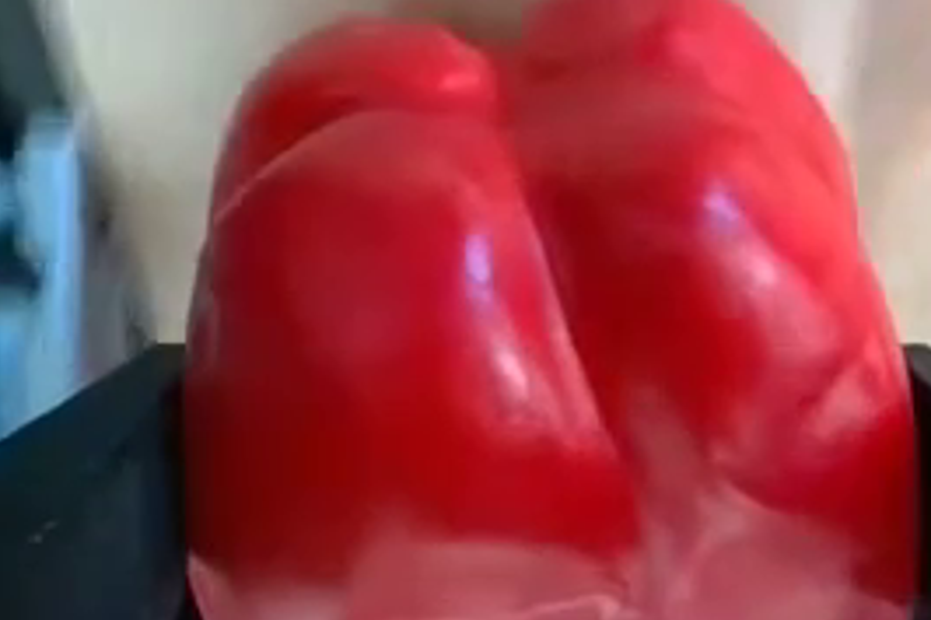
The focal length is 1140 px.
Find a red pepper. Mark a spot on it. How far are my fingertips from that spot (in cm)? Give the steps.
Where the fingertips would meet: at (577, 416), depth ≈ 10.9 cm
Red pepper: at (554, 436), depth ≈ 8.6 cm
Forward = object depth − fingertip depth = 8.6 − 10.9 = -2.3 cm
Right of the fingertips ≈ -0.4 cm
Down from the fingertips ≈ -0.2 cm
Total distance = √(forward² + right² + down²) = √((-2.3)² + (-0.4)² + (-0.2)²) = 2.3 cm
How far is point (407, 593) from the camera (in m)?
0.088
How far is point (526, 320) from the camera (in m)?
0.086
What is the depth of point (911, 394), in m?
0.097
